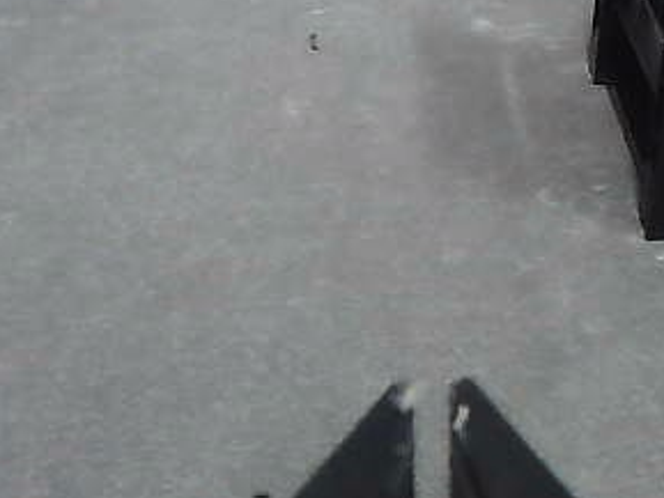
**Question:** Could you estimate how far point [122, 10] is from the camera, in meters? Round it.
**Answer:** ~0.50 m

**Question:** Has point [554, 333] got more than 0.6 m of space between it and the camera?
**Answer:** No

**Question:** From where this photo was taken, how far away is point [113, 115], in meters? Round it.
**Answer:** ~0.42 m

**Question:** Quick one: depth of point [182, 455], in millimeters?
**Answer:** ~278 mm

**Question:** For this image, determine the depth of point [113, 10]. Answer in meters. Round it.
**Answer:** ~0.50 m

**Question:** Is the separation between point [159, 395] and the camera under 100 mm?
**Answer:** No

